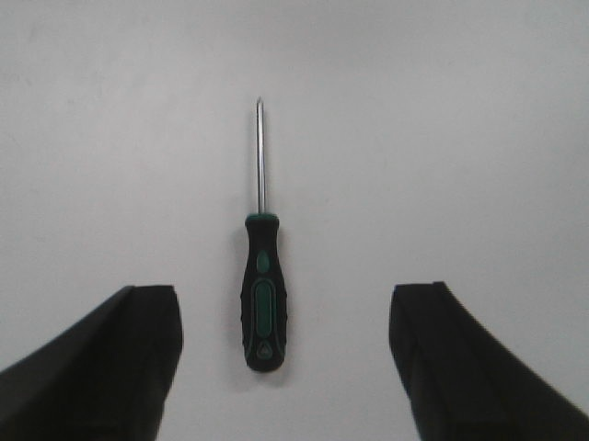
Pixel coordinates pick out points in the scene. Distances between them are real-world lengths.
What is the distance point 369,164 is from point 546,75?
0.595 ft

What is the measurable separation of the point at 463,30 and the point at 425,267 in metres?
0.22

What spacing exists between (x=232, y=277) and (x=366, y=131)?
0.16 metres

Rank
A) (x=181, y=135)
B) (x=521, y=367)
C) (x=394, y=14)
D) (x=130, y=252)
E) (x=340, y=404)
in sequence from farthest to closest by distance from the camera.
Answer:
(x=394, y=14) > (x=181, y=135) > (x=130, y=252) > (x=340, y=404) > (x=521, y=367)

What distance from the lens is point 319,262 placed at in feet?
1.13

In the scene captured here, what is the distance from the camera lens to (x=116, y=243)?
0.34 m

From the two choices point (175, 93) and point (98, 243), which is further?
point (175, 93)

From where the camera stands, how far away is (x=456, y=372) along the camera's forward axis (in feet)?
0.27

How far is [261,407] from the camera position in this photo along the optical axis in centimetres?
31.4

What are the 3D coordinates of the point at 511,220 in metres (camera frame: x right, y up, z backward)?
(0.180, -0.015, -0.362)

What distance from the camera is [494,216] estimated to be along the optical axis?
0.36 meters

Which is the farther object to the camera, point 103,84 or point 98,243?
point 103,84

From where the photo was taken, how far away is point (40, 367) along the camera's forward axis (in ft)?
0.25

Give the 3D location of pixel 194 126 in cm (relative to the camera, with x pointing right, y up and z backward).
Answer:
(-7.3, 6.1, -37.1)

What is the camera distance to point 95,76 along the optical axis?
0.38 metres

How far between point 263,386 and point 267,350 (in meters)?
0.04

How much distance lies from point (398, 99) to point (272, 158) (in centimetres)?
12.0

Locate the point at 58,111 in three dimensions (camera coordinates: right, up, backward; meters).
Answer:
(-0.182, 0.072, -0.368)

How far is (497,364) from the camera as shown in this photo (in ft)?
0.27

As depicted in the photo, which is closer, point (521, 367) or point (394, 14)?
point (521, 367)

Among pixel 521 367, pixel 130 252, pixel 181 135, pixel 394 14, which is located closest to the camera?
pixel 521 367

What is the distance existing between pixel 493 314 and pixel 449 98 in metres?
0.18

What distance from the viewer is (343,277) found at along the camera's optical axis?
1.126 ft
